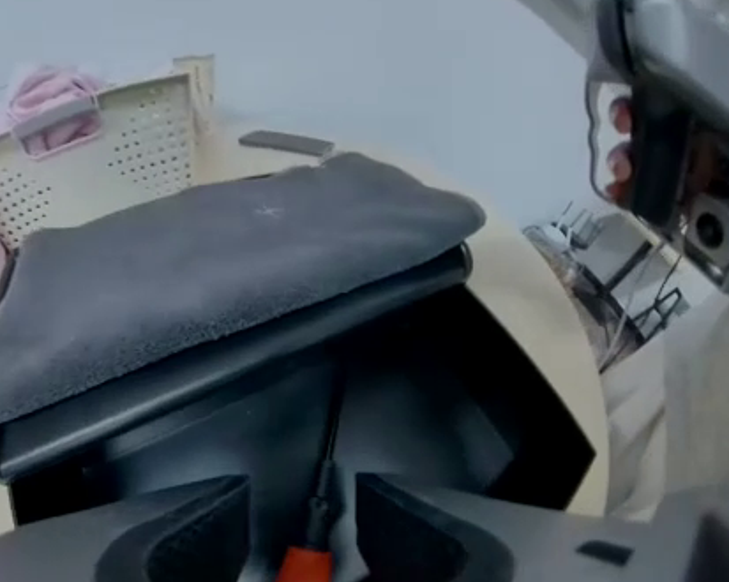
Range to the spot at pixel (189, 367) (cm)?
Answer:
Approx. 7.0 cm.
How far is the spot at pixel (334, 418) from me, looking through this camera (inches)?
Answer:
Approx. 5.2 in.
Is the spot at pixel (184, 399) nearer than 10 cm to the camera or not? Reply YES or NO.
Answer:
YES.
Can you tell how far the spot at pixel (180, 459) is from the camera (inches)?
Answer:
Approx. 3.6 in.
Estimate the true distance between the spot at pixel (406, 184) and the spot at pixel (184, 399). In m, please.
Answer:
Approx. 0.164 m.
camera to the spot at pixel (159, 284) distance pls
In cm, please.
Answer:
Approx. 7.6 cm.
